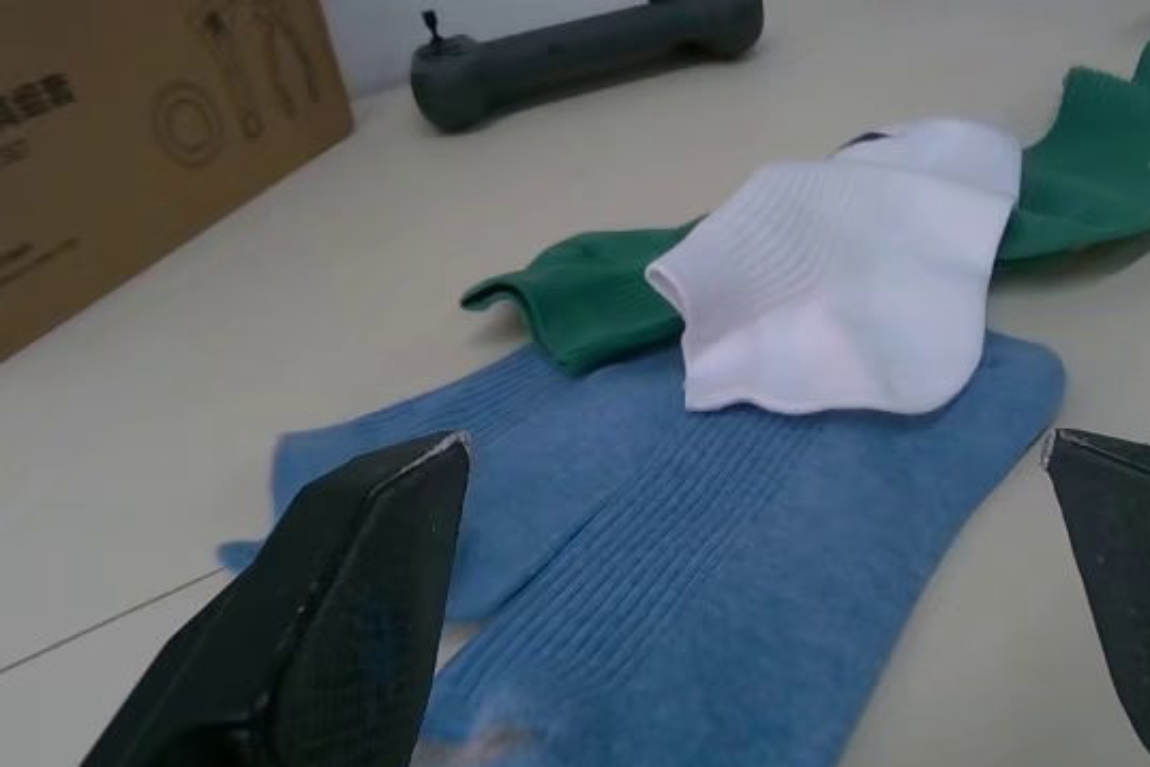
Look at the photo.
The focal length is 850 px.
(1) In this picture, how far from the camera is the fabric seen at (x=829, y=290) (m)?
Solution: I'd estimate 0.240 meters.
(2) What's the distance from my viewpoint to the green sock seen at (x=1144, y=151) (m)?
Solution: It's roughly 0.318 meters from the lens.
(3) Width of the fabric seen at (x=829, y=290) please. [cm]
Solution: Maybe 10.2 centimeters.
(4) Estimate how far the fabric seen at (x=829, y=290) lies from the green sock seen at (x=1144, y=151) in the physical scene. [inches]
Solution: approx 6.6 inches
